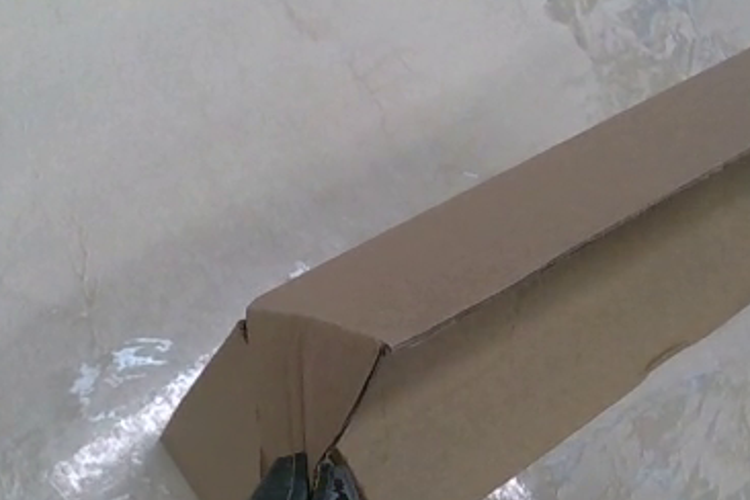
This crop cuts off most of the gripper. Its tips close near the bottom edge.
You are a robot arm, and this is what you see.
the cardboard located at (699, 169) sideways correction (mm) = right 87
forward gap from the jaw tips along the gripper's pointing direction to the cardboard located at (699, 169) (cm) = 7
